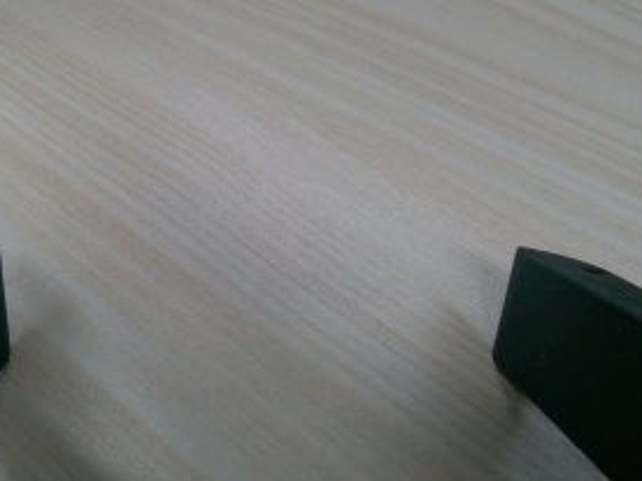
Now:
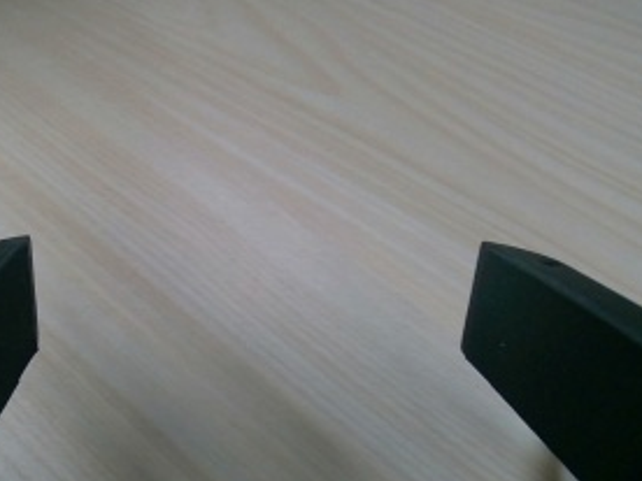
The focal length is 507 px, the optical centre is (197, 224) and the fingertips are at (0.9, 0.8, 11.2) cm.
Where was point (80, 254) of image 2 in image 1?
[43, 202]
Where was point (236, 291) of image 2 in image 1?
[252, 238]
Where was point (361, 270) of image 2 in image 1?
[421, 200]
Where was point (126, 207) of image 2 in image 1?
[104, 140]
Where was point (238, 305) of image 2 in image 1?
[256, 257]
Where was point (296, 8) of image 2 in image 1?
out of view
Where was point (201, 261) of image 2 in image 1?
[204, 202]
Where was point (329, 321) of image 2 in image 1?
[381, 271]
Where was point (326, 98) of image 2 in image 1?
out of view
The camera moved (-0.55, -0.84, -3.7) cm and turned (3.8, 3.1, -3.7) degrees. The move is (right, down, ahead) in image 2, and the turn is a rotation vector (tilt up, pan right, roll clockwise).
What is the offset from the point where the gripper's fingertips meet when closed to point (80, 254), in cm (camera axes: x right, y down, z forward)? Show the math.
Same point in image 1: (43, 202)
Lens distortion: small
Corrected for the turn = (43, 202) rotated by (-3.8, -3.1, 3.7) degrees = (13, 225)
Disparity in x = 13 − 80 = -67 px
Pixels from centre = 13 − 197 = -184 px
Depth = (focal length × move right − pixels from centre × move ahead) / disparity = (507 × (-0.55) − (-184) × (-3.7)) / (-67) = (-278.85 − 680.8) / (-67) = -959.65 / (-67) = 14.3 cm
Right of the camera = (x − centre x) × depth / focal length = (80 − 197) × 14.3 / 507 = -3.3 cm
Down from the camera = (y − centre y) × depth / focal length = (254 − 224) × 14.3 / 507 = 0.8 cm
Offset = (right, down, depth) − fingertips = (-3.3, 0.8, 14.3) − (0.9, 0.8, 11.2) = (-4.2, 0.0, 3.1) cm
Would closing now pinch that exact spot? no
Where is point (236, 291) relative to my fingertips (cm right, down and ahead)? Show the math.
Same point in image 1: (252, 238)
Lens distortion: small
Corrected for the turn = (252, 238) rotated by (-3.8, -3.1, 3.7) degrees = (222, 274)
Disparity in y = 274 − 291 = -17 px
Pixels from centre = 274 − 224 = 50 px
Depth = (focal length × move down − pixels from centre × move ahead) / disparity = (507 × (-0.84) − 50 × (-3.7)) / (-17) = (-425.88 − (-185)) / (-17) = -240.88 / (-17) = 14.2 cm
Right of the camera = (x − centre x) × depth / focal length = (236 − 197) × 14.2 / 507 = 1.1 cm
Down from the camera = (y − centre y) × depth / focal length = (291 − 224) × 14.2 / 507 = 1.9 cm
Offset = (right, down, depth) − fingertips = (1.1, 1.9, 14.2) − (0.9, 0.8, 11.2) = (0.2, 1.1, 3.0) cm
Would closing now pinch that exact spot? no
